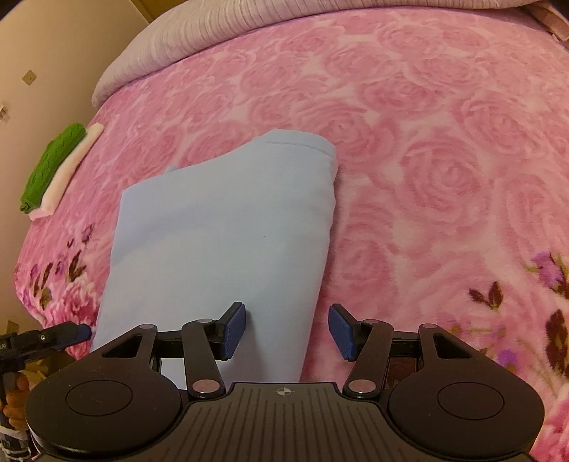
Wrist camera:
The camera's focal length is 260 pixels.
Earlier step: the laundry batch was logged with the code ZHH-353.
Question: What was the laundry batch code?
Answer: The laundry batch code was ZHH-353.

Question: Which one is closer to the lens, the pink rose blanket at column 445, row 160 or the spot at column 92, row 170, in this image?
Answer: The pink rose blanket at column 445, row 160.

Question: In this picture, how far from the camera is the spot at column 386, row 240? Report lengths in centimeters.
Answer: Approx. 19.2 cm.

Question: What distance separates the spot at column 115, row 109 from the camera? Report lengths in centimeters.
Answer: Approx. 65.5 cm.

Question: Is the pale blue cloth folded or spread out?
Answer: Folded

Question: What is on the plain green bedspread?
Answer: The bedspread is pink with a floral pattern, not plain green, and a pale blue cloth lies on it.

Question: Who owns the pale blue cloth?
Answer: The photo can't show who owns the pale blue cloth.

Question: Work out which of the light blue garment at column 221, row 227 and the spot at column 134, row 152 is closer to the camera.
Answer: The light blue garment at column 221, row 227.

